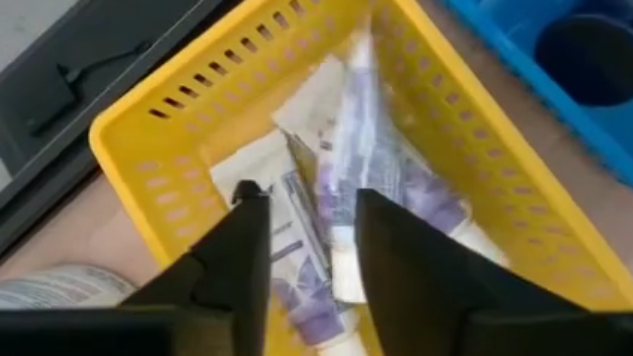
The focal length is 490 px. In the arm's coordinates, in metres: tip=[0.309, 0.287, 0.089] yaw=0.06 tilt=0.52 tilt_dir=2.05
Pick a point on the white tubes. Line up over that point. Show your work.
White tubes: pixel (338, 240)
Spot straight below the gripper: (335, 196)
Error right in the picture: about 0.001 m
Error up in the picture: about -0.016 m
Picture right, in the arm's axes = (cos(yaw), sin(yaw)) = (cos(0.06), sin(0.06)) = (0.998, 0.060)
Picture up, in the arm's axes = (-sin(yaw), cos(yaw)) = (-0.060, 0.998)
Move = error right * picture right + error up * picture up = 0.001 * (0.998, 0.060) + (-0.016) * (-0.060, 0.998) = (0.002, -0.016) m
Goal = tip + move = (0.309, 0.287) + (0.002, -0.016) = (0.311, 0.271) m
Distance to move = sqrt(0.002^2 + (-0.016)^2) = 0.016 m
Lined up to begin with (within 0.02 m)? 0.016 < 0.02, so yes
